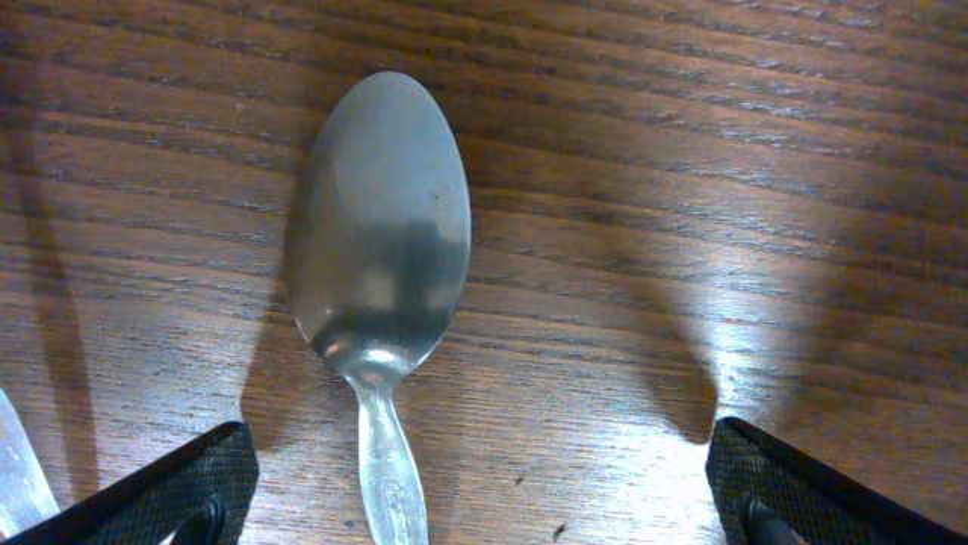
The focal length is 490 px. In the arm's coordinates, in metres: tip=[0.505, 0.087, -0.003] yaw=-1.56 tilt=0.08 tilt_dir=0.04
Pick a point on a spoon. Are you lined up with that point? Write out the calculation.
Spoon: pixel (378, 232)
Where the gripper would land: (481, 434)
Error right in the image ≈ -0.016 m
Error up in the image ≈ 0.044 m
Image right, in the arm's axes = (cos(yaw), sin(yaw)) = (cos(-1.56), sin(-1.56)) = (0.011, -1.000)
Image up, in the arm's axes = (-sin(yaw), cos(yaw)) = (1.000, 0.011)
Move = error right × image right + error up × image up = -0.016 × (0.011, -1.000) + 0.044 × (1.000, 0.011) = (0.044, 0.016) m
Goal = tip + move = (0.505, 0.087) + (0.044, 0.016) = (0.549, 0.103) m
Length of the move = √(0.044² + 0.016²) = 0.047 m
Lined up (within 0.02 m)? 0.047 ≥ 0.02, so no
